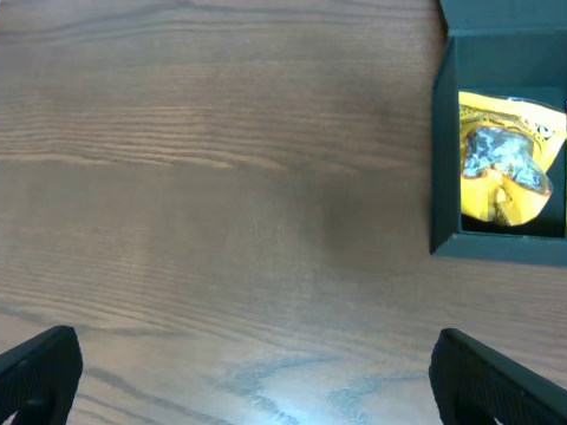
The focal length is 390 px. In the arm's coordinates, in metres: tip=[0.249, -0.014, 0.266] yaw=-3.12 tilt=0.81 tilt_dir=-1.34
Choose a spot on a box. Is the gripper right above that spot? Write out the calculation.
Box: pixel (534, 48)
Spot straight below the gripper: (313, 346)
Error right in the picture ≈ 0.204 m
Error up in the picture ≈ 0.244 m
Picture right, in the arm's axes = (cos(yaw), sin(yaw)) = (cos(-3.12), sin(-3.12)) = (-1.000, -0.022)
Picture up, in the arm's axes = (-sin(yaw), cos(yaw)) = (0.022, -1.000)
Move = error right * picture right + error up * picture up = 0.204 * (-1.000, -0.022) + 0.244 * (0.022, -1.000) = (-0.199, -0.248) m
Target = tip + move = (0.249, -0.014) + (-0.199, -0.248) = (0.050, -0.262) m
Length of the move = sqrt((-0.199)^2 + (-0.248)^2) = 0.318 m
Lined up (within 0.02 m)? 0.318 >= 0.02, so no
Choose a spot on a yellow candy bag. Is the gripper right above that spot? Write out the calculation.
Yellow candy bag: pixel (513, 130)
Spot straight below the gripper: (313, 346)
Error right in the picture ≈ 0.180 m
Error up in the picture ≈ 0.175 m
Picture right, in the arm's axes = (cos(yaw), sin(yaw)) = (cos(-3.12), sin(-3.12)) = (-1.000, -0.022)
Picture up, in the arm's axes = (-sin(yaw), cos(yaw)) = (0.022, -1.000)
Move = error right * picture right + error up * picture up = 0.180 * (-1.000, -0.022) + 0.175 * (0.022, -1.000) = (-0.176, -0.179) m
Target = tip + move = (0.249, -0.014) + (-0.176, -0.179) = (0.073, -0.193) m
Length of the move = sqrt((-0.176)^2 + (-0.179)^2) = 0.251 m
Lined up (within 0.02 m)? 0.251 >= 0.02, so no
